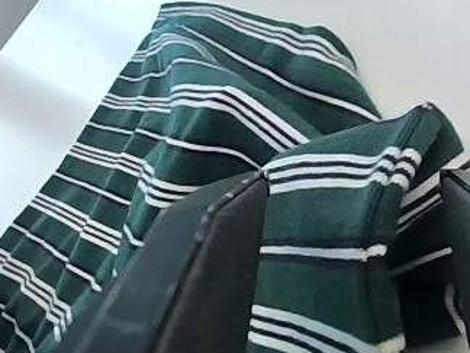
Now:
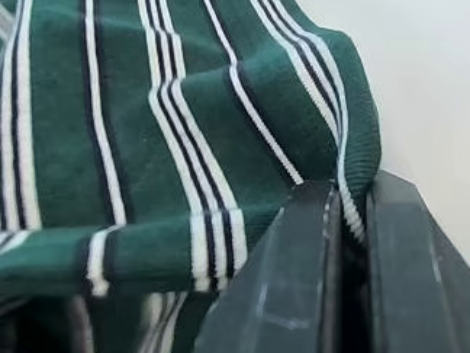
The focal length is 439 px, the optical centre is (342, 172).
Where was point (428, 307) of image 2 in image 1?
on the gripper
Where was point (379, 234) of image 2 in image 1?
on the gripper
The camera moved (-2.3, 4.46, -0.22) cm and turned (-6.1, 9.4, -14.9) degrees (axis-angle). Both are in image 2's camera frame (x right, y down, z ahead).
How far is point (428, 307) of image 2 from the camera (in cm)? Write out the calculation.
In image 1: it moves with the camera, so can't triangulate
Depth ≈ 6.0 cm
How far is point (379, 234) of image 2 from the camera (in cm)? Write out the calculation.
In image 1: it moves with the camera, so can't triangulate
Depth ≈ 7.0 cm
